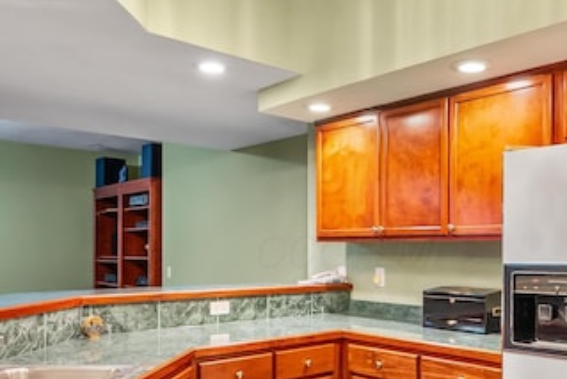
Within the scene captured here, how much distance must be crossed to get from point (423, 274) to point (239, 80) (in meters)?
1.51

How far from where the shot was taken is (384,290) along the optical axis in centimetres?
355

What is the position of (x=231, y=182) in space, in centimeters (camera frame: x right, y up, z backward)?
(-44, 5, -540)

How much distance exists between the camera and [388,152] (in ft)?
10.5

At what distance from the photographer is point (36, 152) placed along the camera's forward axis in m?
7.57

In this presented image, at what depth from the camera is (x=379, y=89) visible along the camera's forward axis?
300 centimetres

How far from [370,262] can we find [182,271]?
303cm

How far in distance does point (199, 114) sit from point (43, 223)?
429 centimetres

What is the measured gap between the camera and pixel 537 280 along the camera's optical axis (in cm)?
195

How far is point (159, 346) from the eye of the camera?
8.55 ft

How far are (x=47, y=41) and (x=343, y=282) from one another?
213cm

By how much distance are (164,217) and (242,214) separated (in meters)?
1.56

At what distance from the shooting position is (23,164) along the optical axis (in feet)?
24.5

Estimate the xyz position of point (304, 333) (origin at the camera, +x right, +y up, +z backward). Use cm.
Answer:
(11, -73, -288)

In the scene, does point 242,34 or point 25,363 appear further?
point 242,34

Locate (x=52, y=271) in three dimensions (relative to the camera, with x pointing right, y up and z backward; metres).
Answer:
(-2.80, -1.04, -7.57)

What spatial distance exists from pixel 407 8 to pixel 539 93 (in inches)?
27.7

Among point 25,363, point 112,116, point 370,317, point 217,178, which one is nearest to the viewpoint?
point 25,363

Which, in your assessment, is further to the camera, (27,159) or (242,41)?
(27,159)

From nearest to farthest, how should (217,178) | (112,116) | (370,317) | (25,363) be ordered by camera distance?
(25,363)
(370,317)
(112,116)
(217,178)

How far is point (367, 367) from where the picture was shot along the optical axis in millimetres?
2806

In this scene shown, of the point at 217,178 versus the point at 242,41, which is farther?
the point at 217,178

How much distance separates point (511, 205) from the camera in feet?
6.78
